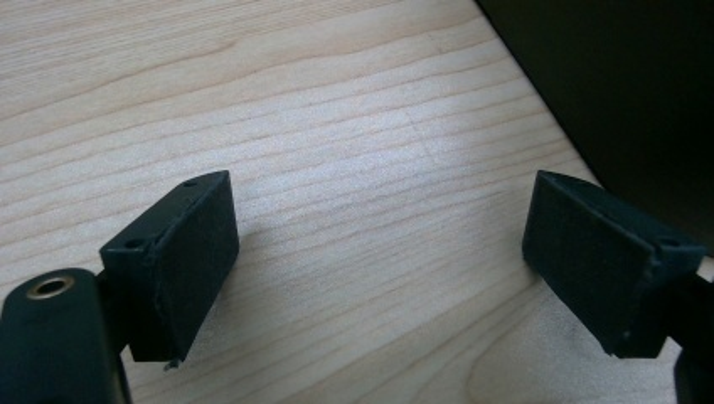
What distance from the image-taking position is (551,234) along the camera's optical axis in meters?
0.083

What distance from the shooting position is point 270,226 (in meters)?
0.104

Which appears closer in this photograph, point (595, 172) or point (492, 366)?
point (492, 366)

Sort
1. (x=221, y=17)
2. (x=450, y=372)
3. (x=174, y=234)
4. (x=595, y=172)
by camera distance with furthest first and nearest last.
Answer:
(x=221, y=17) → (x=595, y=172) → (x=450, y=372) → (x=174, y=234)

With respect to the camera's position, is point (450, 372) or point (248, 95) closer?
point (450, 372)

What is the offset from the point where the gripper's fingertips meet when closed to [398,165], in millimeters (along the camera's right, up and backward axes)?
(8, 7, -4)

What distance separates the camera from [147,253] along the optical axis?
0.061 metres

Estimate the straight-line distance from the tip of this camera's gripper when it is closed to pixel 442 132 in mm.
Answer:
30

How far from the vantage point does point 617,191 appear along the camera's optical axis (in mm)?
106

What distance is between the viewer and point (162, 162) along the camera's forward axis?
0.111 m

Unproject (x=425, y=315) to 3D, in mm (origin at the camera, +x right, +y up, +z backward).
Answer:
(18, -29, -94)

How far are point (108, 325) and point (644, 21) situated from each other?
12.6 centimetres

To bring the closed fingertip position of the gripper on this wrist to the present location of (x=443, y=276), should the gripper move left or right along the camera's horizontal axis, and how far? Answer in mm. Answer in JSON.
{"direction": "right", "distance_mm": 19}

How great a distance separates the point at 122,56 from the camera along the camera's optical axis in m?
0.129

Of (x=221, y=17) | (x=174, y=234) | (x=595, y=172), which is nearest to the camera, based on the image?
(x=174, y=234)

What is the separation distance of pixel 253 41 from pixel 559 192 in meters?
0.113

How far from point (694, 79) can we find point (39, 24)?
0.202 m

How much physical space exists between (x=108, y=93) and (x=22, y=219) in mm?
47

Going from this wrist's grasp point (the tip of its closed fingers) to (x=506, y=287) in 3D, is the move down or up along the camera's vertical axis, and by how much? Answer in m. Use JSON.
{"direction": "down", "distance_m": 0.027}

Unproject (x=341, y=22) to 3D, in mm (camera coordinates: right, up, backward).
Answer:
(-6, 67, -137)

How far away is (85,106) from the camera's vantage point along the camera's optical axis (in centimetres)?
12.0

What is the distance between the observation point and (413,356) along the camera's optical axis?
0.296 feet

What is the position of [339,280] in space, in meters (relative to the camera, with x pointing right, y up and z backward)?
(-0.005, -0.021, -0.098)

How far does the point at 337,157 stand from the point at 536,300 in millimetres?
69

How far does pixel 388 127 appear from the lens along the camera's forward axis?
118 millimetres

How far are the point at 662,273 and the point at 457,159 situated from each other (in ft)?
0.203

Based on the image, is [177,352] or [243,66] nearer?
[177,352]
